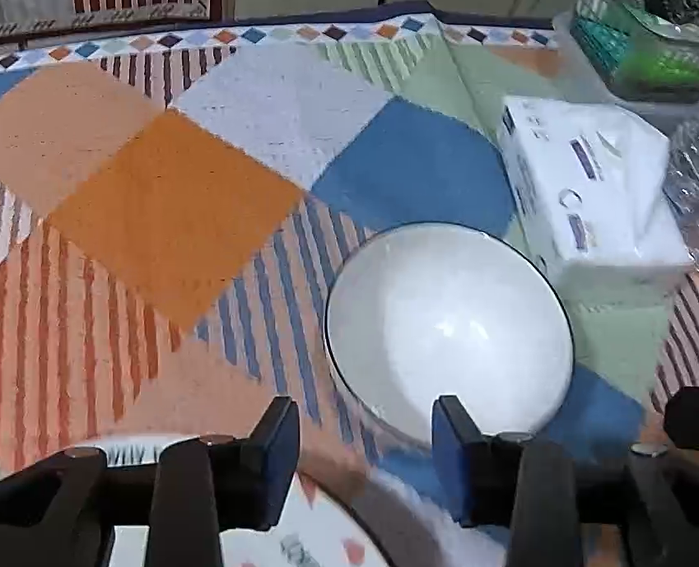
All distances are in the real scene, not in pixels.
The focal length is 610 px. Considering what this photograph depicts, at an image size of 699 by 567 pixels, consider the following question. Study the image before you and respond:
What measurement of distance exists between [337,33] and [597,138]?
23.4 cm

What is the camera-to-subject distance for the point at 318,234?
1.196ft

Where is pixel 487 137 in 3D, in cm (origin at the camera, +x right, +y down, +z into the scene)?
(10.0, -10.6, 43.0)

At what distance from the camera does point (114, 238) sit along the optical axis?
1.123 feet

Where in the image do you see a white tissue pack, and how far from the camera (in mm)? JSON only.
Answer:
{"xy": [591, 188], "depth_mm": 340}

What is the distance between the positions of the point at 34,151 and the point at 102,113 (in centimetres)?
5.6

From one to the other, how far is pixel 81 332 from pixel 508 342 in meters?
0.225

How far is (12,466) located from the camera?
0.263 meters

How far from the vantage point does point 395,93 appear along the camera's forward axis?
0.444 metres

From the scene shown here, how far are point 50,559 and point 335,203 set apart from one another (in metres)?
0.327

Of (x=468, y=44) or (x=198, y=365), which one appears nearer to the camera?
(x=198, y=365)

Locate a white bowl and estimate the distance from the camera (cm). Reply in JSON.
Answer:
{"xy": [447, 328], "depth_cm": 32.2}

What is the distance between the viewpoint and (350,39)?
475 mm

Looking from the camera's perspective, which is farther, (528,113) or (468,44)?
(468,44)

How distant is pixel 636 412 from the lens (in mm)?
328

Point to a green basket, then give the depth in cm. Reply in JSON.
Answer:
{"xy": [640, 48], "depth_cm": 37.0}

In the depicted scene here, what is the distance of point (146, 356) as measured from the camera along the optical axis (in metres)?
0.307

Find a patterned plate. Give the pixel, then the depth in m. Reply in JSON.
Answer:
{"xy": [319, 542], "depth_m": 0.234}

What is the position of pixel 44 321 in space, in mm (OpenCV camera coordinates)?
(-167, 21, 308)

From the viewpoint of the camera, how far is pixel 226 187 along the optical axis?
0.374 meters

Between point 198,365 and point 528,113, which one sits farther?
point 528,113
